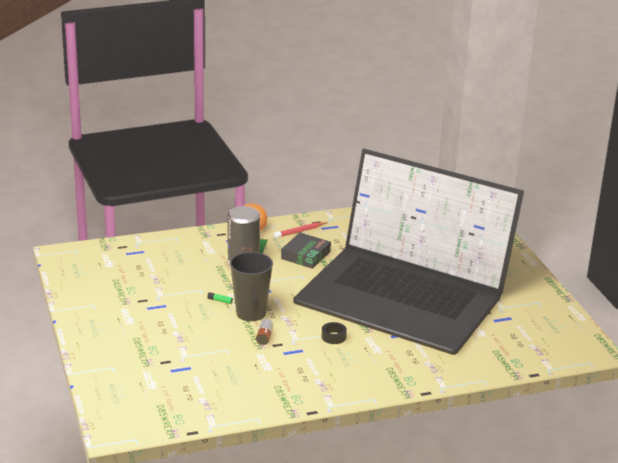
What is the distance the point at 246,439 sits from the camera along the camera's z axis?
226.9cm

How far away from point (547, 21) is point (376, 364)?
4078mm

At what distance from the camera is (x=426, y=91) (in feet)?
17.91

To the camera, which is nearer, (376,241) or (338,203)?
(376,241)

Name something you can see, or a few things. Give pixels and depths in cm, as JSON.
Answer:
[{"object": "battery", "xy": [265, 332], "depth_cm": 247.1}, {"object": "box", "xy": [306, 250], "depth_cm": 273.2}]

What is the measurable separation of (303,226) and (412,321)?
414 mm

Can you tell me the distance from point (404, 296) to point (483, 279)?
0.17 m

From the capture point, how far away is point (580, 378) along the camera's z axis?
2.44 meters

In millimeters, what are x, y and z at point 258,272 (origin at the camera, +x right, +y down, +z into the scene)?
(-98, 79, 2561)

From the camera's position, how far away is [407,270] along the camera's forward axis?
270.4 cm

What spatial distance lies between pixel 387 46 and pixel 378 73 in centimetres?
31.1

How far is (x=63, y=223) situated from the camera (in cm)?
442.1

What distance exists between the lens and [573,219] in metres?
4.56

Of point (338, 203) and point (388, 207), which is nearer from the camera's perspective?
point (388, 207)

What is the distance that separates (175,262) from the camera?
2.72 meters

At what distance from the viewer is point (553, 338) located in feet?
8.30

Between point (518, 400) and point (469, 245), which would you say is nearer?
point (469, 245)

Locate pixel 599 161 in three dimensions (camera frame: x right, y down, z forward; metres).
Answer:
(1.080, -0.261, 4.949)
